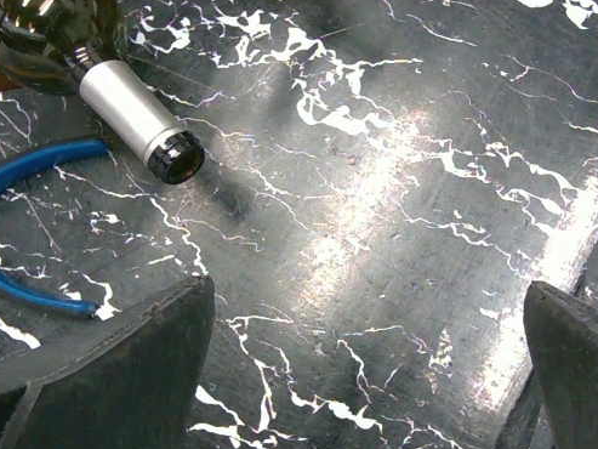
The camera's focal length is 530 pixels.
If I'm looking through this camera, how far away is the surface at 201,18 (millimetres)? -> 388 millimeters
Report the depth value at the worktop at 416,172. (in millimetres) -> 338 millimeters
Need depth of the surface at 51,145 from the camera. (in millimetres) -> 370 millimeters
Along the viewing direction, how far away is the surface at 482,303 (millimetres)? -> 314 millimeters
